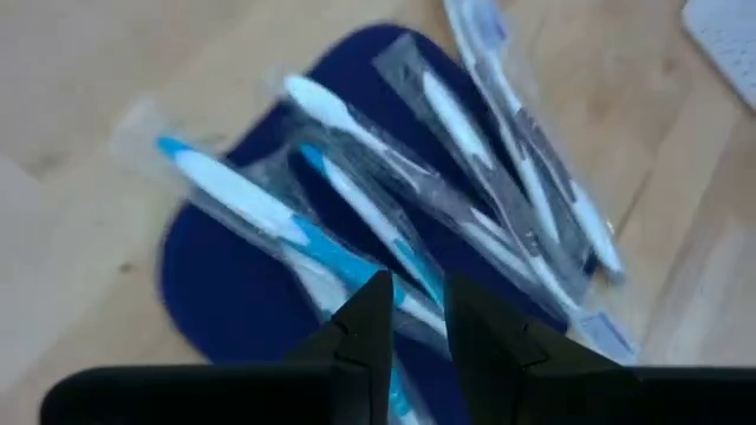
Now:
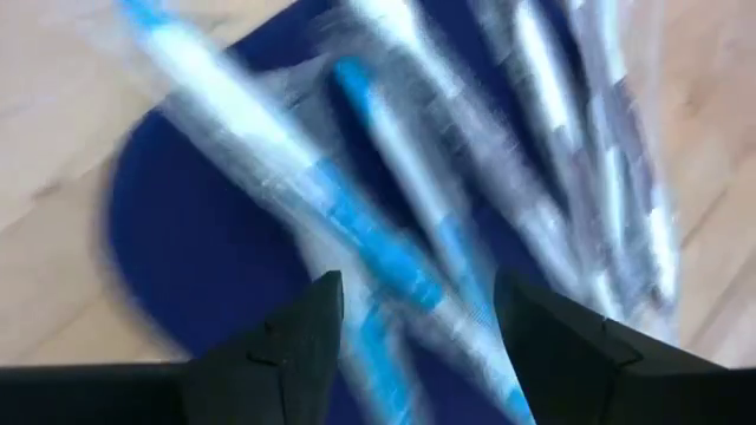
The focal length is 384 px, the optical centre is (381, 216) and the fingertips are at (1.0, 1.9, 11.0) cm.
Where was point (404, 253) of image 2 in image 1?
[368, 266]
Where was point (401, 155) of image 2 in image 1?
[353, 198]
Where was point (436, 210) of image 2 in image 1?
[387, 232]
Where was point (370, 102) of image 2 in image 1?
[326, 166]
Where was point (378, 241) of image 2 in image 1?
[347, 260]
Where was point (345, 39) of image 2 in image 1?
[298, 130]
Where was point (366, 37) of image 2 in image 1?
[314, 125]
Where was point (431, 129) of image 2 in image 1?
[374, 175]
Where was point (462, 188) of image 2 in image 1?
[407, 212]
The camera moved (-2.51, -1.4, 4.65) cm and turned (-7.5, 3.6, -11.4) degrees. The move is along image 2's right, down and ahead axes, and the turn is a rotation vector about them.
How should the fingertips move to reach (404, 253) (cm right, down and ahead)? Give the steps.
Same point in image 1: (368, 266)
Lens distortion: small
Without the rotation = (368, 266) rotated by (7.5, -3.6, 11.4) degrees = (339, 210)
Disparity in x = 339 - 404 = -65 px
Pixels from centre = 339 - 381 = -42 px
Depth = (focal length × move right - pixels from centre × move ahead) / disparity = (384 × (-2.51) - (-42) × 4.65) / (-65) = (-963.84 - (-195.3)) / (-65) = -768.54 / (-65) = 11.8 cm
Right of the camera = (x - centre x) × depth / focal length = (404 - 381) × 11.8 / 384 = 0.7 cm
Down from the camera = (y - centre y) × depth / focal length = (253 - 216) × 11.8 / 384 = 1.1 cm
Offset = (right, down, depth) - fingertips = (0.7, 1.1, 11.8) - (1.0, 1.9, 11.0) = (-0.3, -0.8, 0.8) cm
Is that point where the fingertips would close? maybe
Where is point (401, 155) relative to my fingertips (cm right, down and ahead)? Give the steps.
Same point in image 1: (353, 198)
Lens distortion: small
Without the rotation = (353, 198) rotated by (7.5, -3.6, 11.4) degrees = (337, 139)
Disparity in x = 337 - 401 = -64 px
Pixels from centre = 337 - 381 = -44 px
Depth = (focal length × move right - pixels from centre × move ahead) / disparity = (384 × (-2.51) - (-44) × 4.65) / (-64) = (-963.84 - (-204.6)) / (-64) = -759.24 / (-64) = 11.9 cm
Right of the camera = (x - centre x) × depth / focal length = (401 - 381) × 11.9 / 384 = 0.6 cm
Down from the camera = (y - centre y) × depth / focal length = (155 - 216) × 11.9 / 384 = -1.9 cm
Offset = (right, down, depth) - fingertips = (0.6, -1.9, 11.9) - (1.0, 1.9, 11.0) = (-0.4, -3.8, 0.9) cm
Is that point where the fingertips would close? no
